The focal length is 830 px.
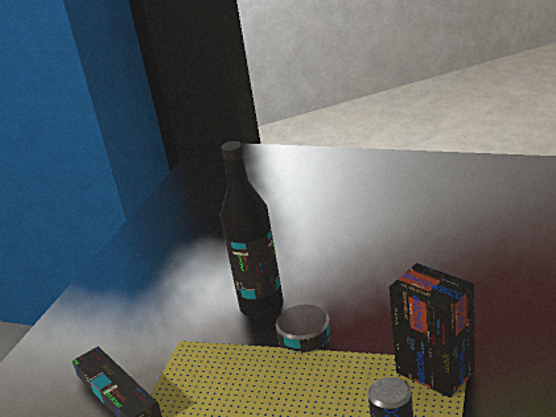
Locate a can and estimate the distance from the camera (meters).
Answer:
(303, 329), 1.274 meters

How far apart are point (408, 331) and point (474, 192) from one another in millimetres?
549

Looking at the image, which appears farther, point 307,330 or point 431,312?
point 307,330

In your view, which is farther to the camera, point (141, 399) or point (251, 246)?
point (251, 246)

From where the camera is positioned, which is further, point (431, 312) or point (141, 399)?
point (141, 399)

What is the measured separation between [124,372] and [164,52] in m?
1.277

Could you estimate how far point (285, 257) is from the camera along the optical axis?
1.513 meters

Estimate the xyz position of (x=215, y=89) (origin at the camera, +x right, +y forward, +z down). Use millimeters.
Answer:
(-172, 2331, -330)

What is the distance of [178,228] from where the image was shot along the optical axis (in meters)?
1.652

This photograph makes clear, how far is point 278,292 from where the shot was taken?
4.492 feet

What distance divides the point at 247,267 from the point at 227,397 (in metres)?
0.214

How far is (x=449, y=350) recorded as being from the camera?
111.0 centimetres

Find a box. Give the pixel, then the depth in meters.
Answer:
(433,329), 1.107 meters

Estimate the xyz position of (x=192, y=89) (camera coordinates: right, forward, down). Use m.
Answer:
(-0.240, 2.358, -0.334)

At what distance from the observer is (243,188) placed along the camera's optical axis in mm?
1272

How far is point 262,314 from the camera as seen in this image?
4.491 ft

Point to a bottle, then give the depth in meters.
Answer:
[248,240], 1.294 meters

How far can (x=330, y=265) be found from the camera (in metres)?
1.471

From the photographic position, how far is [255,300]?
4.440 ft

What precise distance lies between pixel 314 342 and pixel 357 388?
109mm
